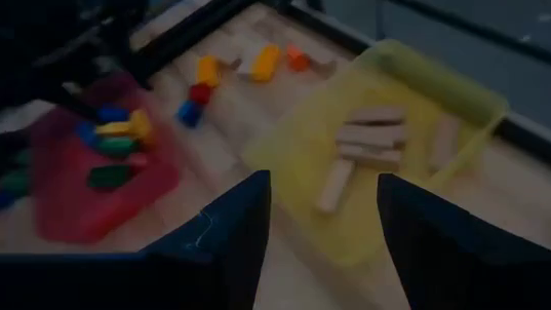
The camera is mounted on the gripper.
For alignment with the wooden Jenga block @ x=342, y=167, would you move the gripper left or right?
Right.

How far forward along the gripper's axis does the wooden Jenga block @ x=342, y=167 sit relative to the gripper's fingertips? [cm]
27.7 cm.

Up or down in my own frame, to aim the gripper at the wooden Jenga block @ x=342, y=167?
Down.

